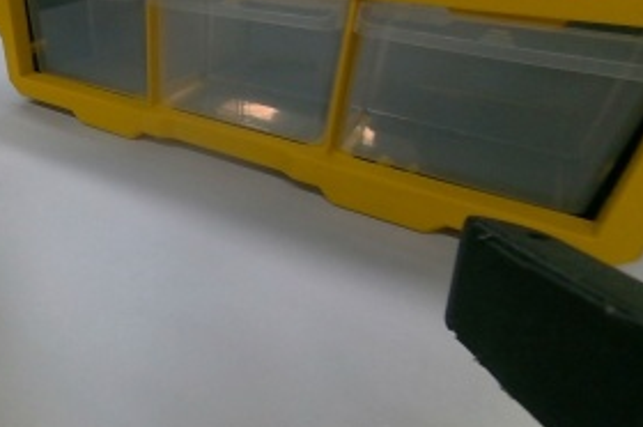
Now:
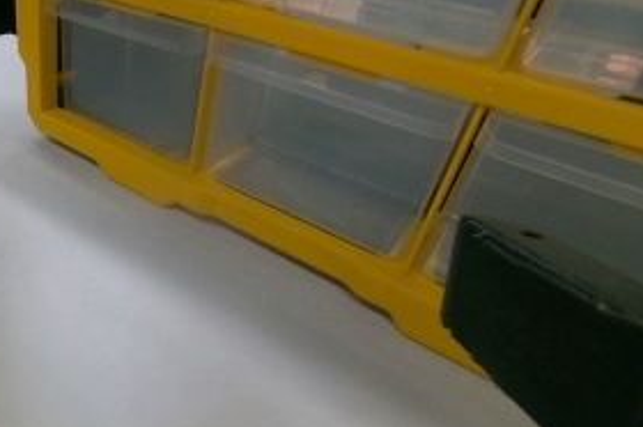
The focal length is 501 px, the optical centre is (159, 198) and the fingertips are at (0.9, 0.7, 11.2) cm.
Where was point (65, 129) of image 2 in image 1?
[43, 88]
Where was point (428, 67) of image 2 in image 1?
out of view
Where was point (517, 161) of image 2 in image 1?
[386, 36]
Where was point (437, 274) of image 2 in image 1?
[355, 149]
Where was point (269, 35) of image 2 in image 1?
out of view
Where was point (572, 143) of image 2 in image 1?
[422, 14]
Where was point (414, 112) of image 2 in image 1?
[306, 12]
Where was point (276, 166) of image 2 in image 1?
[225, 94]
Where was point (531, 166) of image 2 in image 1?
[394, 37]
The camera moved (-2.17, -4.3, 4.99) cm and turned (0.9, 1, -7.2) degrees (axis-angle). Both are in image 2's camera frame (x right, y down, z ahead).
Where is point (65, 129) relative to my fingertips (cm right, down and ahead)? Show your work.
Match in image 1: (43, 88)
Lens distortion: small
Corrected for the turn = (43, 88) rotated by (-0.9, -1, 7.2) degrees = (48, 82)
Parallax in y = 82 - 129 = -47 px
Pixels from centre = 82 - 198 = -116 px
Depth = (focal length * move down - pixels from centre * move ahead) / parallax = (501 * (-4.3) - (-116) * 4.99) / (-47) = (-2154.3 - (-578.84)) / (-47) = -1575.46 / (-47) = 33.5 cm
Right of the camera = (x - centre x) * depth / focal length = (65 - 159) * 33.5 / 501 = -6.3 cm
Down from the camera = (y - centre y) * depth / focal length = (129 - 198) * 33.5 / 501 = -4.6 cm
Offset = (right, down, depth) - fingertips = (-6.3, -4.6, 33.5) - (0.9, 0.7, 11.2) = (-7.2, -5.3, 22.3) cm
Would closing now pinch that exact spot? no
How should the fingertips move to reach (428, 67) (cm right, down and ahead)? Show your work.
Match in image 1: out of view, so can't triangulate
Depth by eye ≈ 18.9 cm
Right of the camera = (x - centre x) * depth / focal length = (428 - 159) * 18.9 / 501 = 10.1 cm
Down from the camera = (y - centre y) * depth / focal length = (67 - 198) * 18.9 / 501 = -4.9 cm
Offset = (right, down, depth) - fingertips = (10.1, -4.9, 18.9) - (0.9, 0.7, 11.2) = (9.2, -5.6, 7.7) cm
Would closing now pinch that exact spot? no
